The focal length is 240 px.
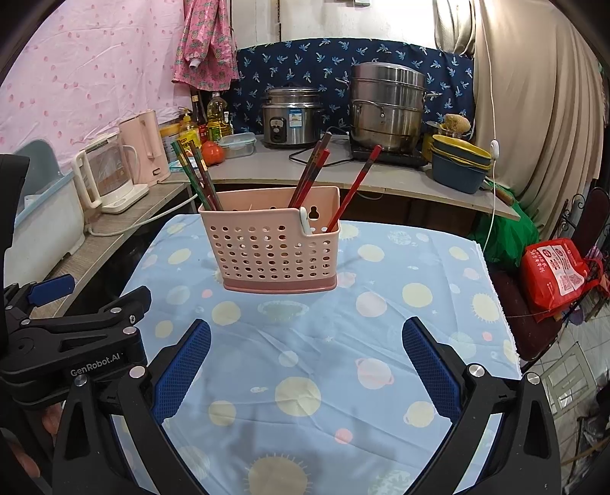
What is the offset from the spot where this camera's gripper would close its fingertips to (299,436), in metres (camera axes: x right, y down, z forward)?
(-0.009, 0.158, 0.072)

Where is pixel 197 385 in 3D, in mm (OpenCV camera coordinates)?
(-138, 164, 243)

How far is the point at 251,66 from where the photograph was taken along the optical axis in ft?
2.889

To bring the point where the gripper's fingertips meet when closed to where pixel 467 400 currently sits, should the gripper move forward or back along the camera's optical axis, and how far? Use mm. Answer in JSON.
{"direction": "back", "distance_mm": 82}

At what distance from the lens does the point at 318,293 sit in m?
0.364

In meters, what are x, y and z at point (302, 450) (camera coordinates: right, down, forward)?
(-0.004, 0.206, 0.188)

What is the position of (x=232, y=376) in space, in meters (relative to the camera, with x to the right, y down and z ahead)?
(-0.092, 0.150, 0.258)

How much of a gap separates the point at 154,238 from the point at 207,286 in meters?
0.430

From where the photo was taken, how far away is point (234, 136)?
87.5 centimetres

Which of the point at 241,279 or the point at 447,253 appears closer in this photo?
the point at 241,279

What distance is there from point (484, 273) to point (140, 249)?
0.902m

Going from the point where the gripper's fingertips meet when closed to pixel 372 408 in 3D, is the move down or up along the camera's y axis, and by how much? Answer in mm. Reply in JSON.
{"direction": "down", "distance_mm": 137}

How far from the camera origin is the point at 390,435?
193 millimetres

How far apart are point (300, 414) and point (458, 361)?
21.9cm

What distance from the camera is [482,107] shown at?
650 mm

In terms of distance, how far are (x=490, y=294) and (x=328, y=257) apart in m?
0.318

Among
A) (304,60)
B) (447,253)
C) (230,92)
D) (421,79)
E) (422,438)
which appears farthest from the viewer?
(230,92)

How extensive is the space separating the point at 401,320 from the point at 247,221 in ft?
0.829

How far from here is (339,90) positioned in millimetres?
919

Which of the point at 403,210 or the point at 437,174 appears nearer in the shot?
the point at 437,174

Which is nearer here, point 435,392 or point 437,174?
point 435,392

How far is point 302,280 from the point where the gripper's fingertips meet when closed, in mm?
226

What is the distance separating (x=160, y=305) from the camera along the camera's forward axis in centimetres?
34.4

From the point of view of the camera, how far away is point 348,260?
0.418 m

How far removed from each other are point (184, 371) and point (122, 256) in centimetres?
69.7

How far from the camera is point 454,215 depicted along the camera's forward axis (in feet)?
2.365

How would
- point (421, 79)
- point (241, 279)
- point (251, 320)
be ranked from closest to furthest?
1. point (251, 320)
2. point (241, 279)
3. point (421, 79)
